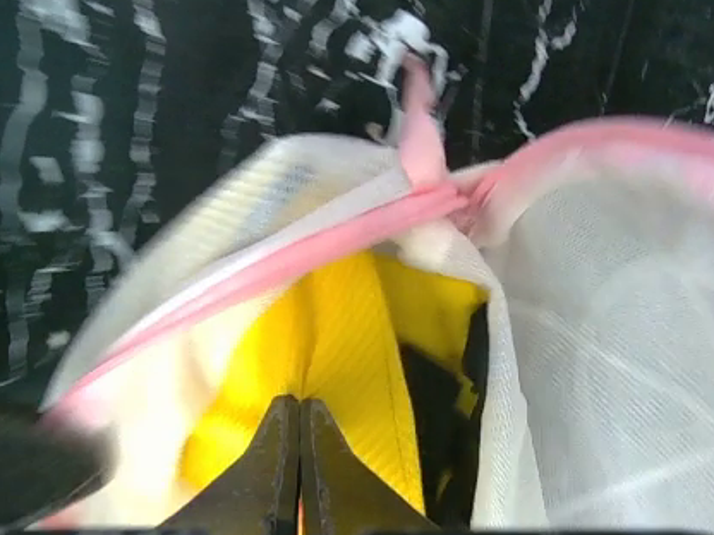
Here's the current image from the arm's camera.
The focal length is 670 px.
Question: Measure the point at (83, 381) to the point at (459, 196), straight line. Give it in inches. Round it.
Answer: 4 in

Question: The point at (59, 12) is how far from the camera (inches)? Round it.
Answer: 10 in

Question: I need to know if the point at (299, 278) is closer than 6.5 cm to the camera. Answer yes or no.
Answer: No

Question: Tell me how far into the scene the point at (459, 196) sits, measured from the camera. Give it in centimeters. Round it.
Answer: 15 cm

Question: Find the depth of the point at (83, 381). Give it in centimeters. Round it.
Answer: 15 cm

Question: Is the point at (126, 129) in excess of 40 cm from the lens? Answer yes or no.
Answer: No

